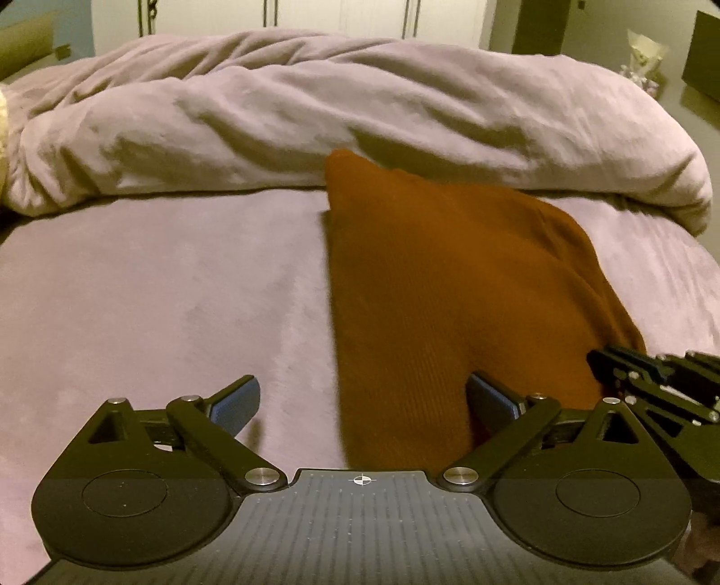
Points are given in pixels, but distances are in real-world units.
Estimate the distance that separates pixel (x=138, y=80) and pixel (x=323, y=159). 376 millimetres
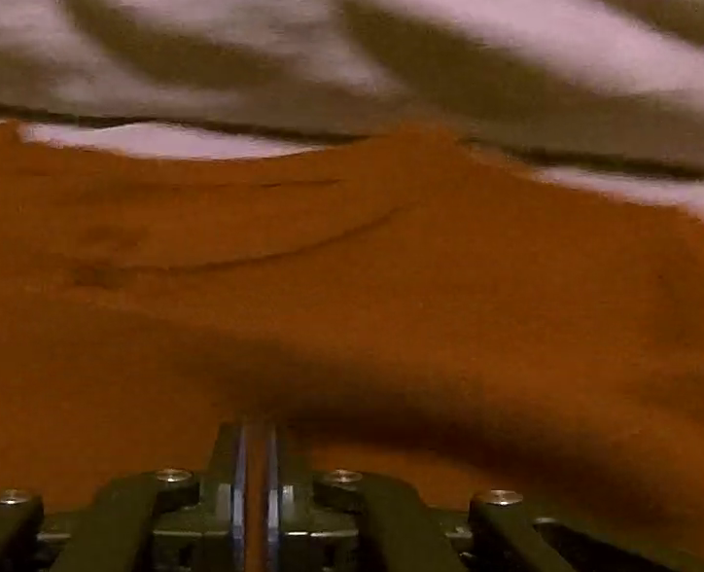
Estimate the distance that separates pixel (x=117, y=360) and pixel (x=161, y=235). 68 millimetres
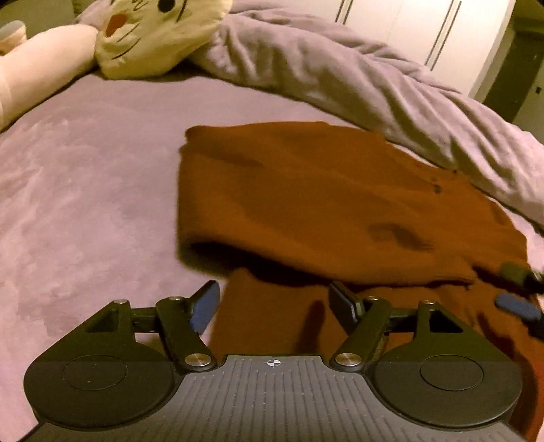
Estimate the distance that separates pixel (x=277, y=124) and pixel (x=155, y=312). 284 millimetres
